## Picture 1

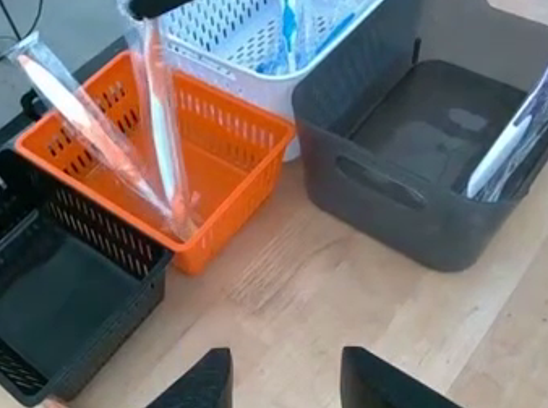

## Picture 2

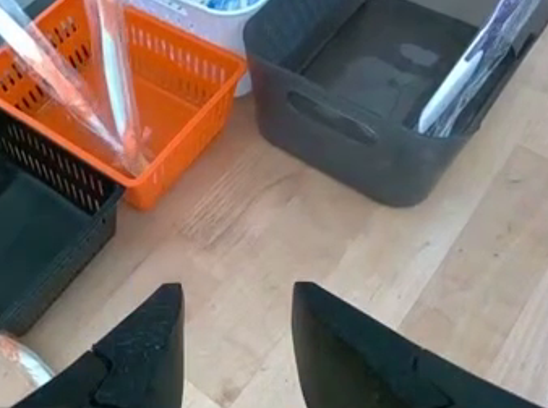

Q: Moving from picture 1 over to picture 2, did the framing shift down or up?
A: down
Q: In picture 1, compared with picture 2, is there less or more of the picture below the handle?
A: less
